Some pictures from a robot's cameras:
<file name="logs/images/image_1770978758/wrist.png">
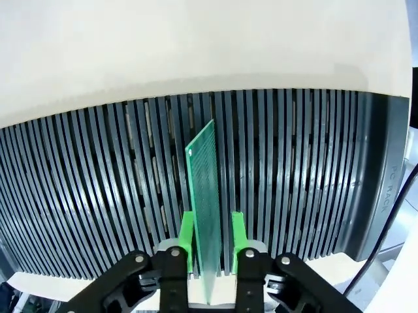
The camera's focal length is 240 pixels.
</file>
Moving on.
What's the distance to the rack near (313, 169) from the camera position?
0.187 m
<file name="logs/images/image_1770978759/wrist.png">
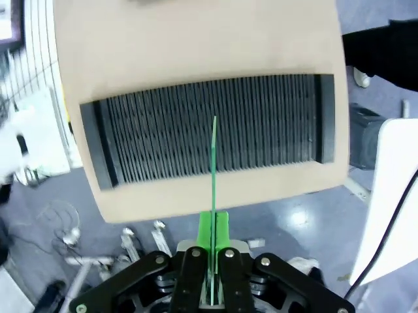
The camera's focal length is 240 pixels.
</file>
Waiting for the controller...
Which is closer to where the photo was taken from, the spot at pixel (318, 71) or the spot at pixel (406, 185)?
The spot at pixel (318, 71)
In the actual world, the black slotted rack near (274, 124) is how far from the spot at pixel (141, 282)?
0.397 m
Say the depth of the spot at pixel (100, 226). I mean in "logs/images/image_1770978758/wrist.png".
0.193 m
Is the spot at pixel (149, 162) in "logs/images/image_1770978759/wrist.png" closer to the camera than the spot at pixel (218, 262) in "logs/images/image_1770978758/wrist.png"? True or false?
False
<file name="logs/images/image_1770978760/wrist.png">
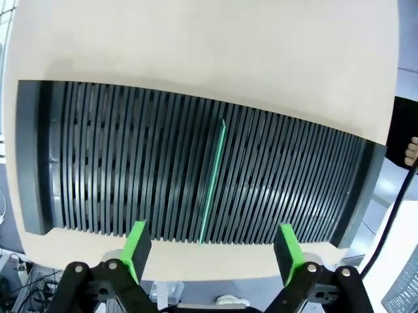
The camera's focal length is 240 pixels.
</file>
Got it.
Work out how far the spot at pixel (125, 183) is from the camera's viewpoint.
0.248 m
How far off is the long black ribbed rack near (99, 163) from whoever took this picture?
0.238 m
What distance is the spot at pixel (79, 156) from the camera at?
0.230 m
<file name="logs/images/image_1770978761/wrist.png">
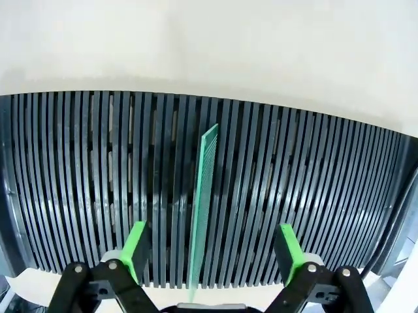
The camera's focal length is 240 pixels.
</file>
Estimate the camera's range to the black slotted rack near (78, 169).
0.164 m
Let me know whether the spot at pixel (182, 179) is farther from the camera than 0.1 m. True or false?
True
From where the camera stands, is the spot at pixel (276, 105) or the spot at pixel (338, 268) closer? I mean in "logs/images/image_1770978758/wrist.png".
The spot at pixel (276, 105)
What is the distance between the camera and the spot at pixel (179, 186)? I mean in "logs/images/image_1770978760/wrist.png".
0.262 m
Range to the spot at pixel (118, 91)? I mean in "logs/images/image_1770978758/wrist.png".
0.175 m
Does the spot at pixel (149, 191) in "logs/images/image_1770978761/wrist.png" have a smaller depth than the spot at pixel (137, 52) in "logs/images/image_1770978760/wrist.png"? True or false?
True
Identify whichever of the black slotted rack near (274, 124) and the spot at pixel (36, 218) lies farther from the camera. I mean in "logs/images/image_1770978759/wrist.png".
The spot at pixel (36, 218)
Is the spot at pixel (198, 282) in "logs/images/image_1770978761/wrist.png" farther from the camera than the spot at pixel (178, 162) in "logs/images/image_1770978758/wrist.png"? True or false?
True
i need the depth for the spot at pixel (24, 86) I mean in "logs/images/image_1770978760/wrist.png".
0.172 m
